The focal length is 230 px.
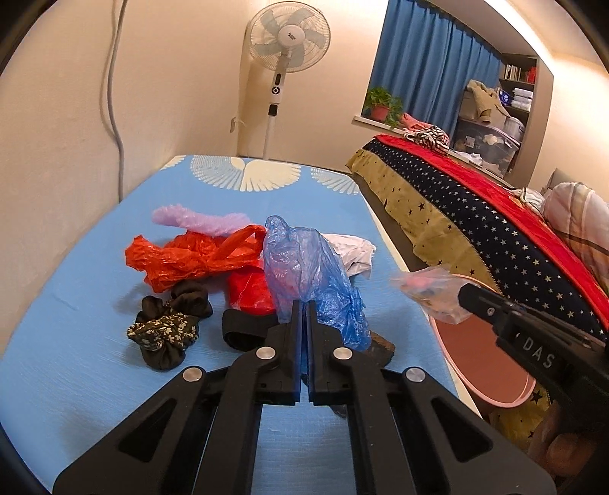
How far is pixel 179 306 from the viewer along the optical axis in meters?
0.166

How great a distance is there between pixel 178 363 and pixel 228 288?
94 mm

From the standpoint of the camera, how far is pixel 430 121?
193.0cm

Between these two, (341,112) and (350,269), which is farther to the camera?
(341,112)

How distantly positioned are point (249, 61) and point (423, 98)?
1.721 metres

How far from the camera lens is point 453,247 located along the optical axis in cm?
47.9

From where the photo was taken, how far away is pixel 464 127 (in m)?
1.821

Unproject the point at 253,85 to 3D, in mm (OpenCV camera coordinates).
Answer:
(-325, -1037, 1205)

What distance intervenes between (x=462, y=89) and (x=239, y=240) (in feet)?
9.304

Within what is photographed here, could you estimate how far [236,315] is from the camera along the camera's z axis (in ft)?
0.580

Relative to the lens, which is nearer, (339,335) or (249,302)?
(339,335)

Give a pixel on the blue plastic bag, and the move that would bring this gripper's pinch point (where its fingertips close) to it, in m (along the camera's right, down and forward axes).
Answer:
(308,274), offset (0.003, -0.020, 0.006)

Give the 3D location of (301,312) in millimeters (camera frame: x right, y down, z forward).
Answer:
(-1, 32, 113)

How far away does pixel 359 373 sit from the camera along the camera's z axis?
0.225ft

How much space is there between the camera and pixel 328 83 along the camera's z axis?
1.234m

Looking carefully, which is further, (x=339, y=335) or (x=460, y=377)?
(x=460, y=377)

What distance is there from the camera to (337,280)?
0.148 metres

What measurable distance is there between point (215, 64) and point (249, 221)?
2.300ft
